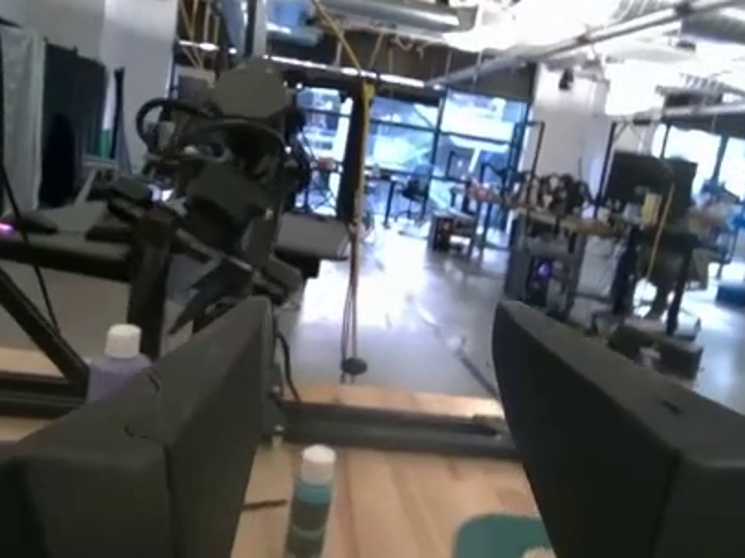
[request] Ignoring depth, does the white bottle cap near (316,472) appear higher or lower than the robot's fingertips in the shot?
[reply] The white bottle cap near (316,472) is lower in the shot.
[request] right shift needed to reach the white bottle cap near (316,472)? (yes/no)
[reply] No.
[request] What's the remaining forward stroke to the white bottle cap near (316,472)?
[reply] 286 millimetres from the fingertips.
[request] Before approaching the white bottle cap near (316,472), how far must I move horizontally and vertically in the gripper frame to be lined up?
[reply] It's 27 millimetres to the left and 297 millimetres down in the gripper's frame.
